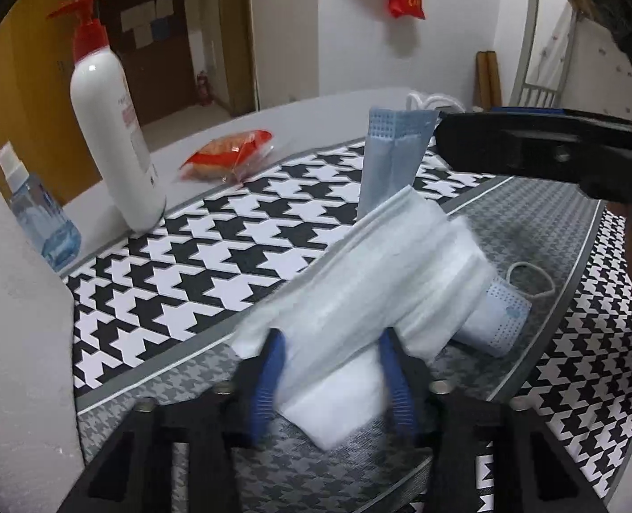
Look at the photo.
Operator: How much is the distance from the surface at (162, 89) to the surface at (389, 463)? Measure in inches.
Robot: 147.4
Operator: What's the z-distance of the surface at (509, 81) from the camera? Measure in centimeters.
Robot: 138.9
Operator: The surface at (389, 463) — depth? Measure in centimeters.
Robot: 8.6
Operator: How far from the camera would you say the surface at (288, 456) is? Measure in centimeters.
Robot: 9.1
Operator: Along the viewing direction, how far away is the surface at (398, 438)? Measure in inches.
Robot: 3.7
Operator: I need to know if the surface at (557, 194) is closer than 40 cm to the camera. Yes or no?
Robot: Yes
